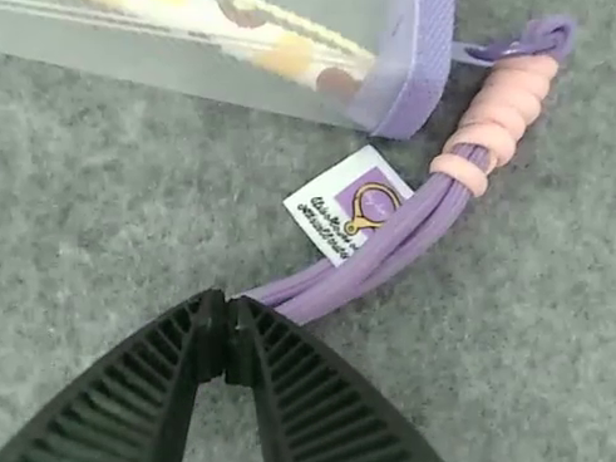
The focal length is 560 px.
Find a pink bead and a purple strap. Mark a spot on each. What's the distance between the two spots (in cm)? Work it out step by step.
Pink bead: pixel (497, 109), depth ~ 14.5 cm
Purple strap: pixel (387, 256), depth ~ 13.9 cm
Gap in the image plane ~ 4.7 cm
Depth gap = 14.5 - 13.9 = 0.6 cm
Distance = sqrt(gap in the image plane**2 + depth gap**2) = sqrt(4.7**2 + 0.6**2) = 4.7 cm
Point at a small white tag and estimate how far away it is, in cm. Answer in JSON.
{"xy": [346, 205], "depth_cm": 14.7}
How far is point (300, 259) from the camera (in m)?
0.14
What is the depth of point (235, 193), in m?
0.14
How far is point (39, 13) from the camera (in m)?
0.14
